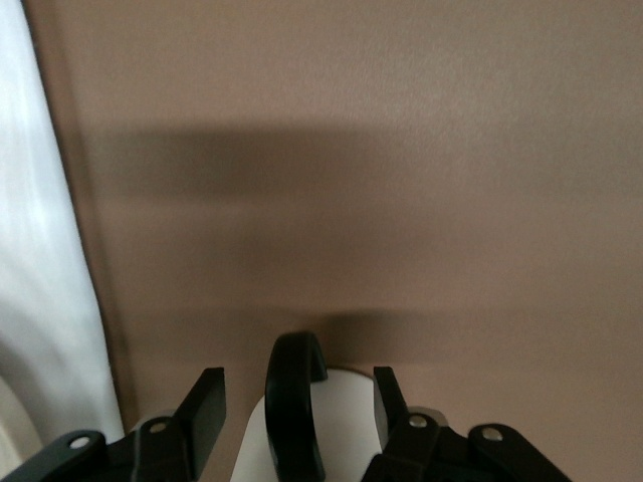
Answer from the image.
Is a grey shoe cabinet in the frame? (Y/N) N.
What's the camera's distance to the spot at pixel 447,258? 179mm.
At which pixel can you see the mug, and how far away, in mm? 347,427, 153mm
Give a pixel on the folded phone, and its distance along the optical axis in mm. No folded phone in view, so I can't say.
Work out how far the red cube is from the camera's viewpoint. This photo doesn't show any red cube.
